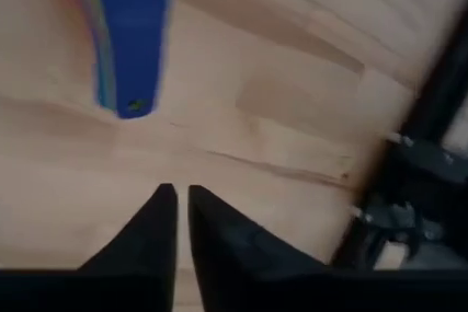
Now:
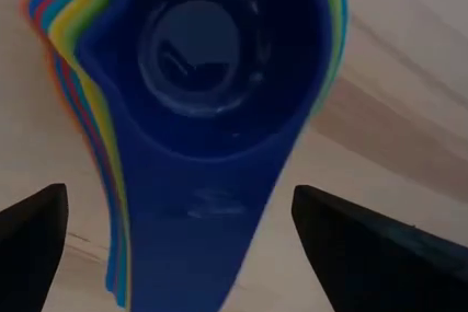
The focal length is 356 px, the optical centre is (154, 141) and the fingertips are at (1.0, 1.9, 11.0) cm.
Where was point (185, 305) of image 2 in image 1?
[138, 88]
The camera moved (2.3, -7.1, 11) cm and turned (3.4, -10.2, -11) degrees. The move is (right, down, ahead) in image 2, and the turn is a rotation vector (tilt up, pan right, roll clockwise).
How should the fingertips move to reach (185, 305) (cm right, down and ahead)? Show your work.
Same point in image 1: (138, 88)
Lens distortion: small
Corrected for the turn = (138, 88) rotated by (-3.4, 10.2, 11) degrees = (210, 113)
Disparity in y = 113 - 305 = -192 px
Pixels from centre = 113 - 141 = -28 px
Depth = (focal length * move down - pixels from centre * move ahead) / disparity = (356 * (-7.1) - (-28) * 11) / (-192) = (-2527.6 - (-308)) / (-192) = -2219.6 / (-192) = 11.6 cm
Right of the camera = (x - centre x) * depth / focal length = (185 - 154) * 11.6 / 356 = 1.0 cm
Down from the camera = (y - centre y) * depth / focal length = (305 - 141) * 11.6 / 356 = 5.3 cm
From the fingertips = (right, down, depth) - fingertips = (1.0, 5.3, 11.6) - (1.0, 1.9, 11.0) = (0.0, 3.4, 0.6) cm
Between the fingers? no
